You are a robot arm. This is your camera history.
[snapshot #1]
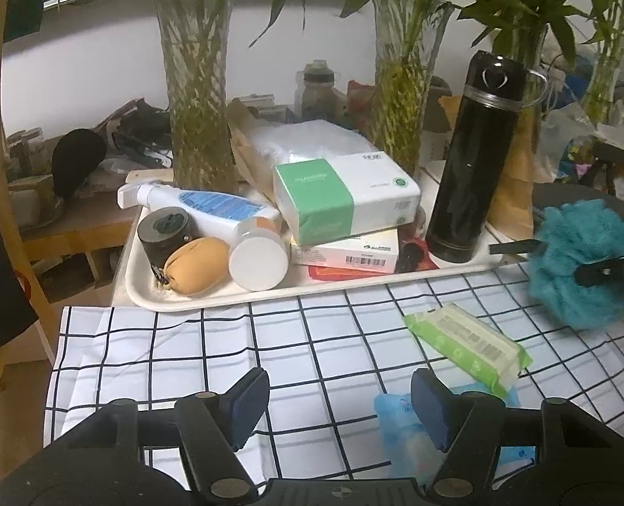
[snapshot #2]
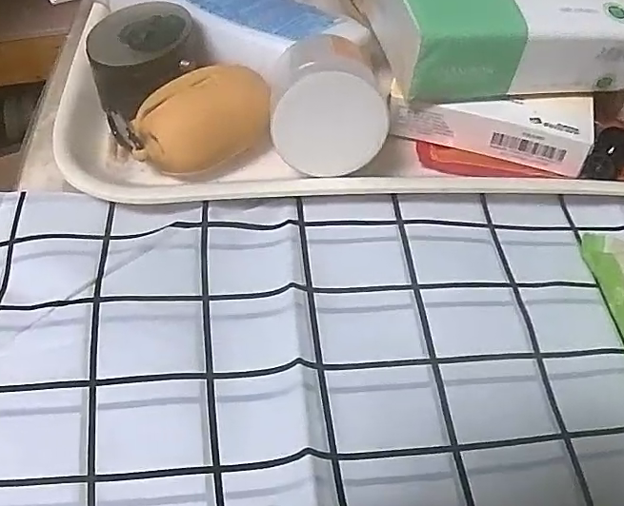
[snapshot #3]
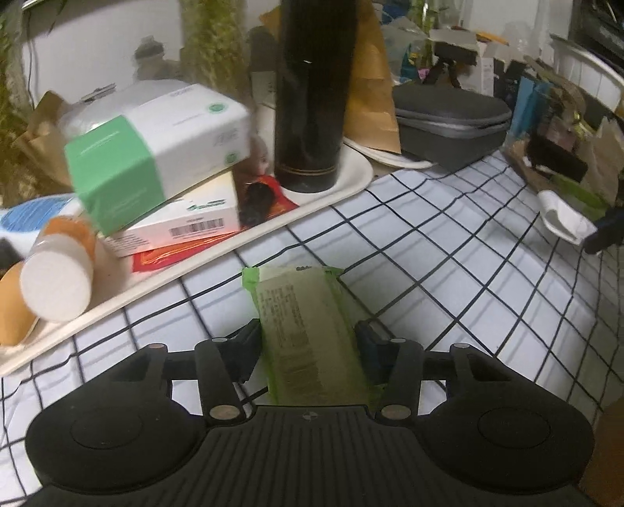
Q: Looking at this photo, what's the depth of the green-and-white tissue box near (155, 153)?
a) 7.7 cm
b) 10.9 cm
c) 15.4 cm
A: c
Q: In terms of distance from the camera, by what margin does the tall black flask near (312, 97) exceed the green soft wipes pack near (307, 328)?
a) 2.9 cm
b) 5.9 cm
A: b
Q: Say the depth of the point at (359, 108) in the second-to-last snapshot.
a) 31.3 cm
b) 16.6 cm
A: a
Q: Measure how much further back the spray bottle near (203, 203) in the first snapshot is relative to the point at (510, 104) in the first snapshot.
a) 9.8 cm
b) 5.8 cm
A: a
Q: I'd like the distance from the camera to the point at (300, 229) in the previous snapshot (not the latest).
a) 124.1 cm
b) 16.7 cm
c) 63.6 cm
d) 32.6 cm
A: d
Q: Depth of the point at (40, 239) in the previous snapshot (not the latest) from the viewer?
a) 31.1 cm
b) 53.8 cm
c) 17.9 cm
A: a
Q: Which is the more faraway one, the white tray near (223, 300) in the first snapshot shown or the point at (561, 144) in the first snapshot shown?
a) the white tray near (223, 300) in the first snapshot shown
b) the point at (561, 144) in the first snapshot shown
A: b
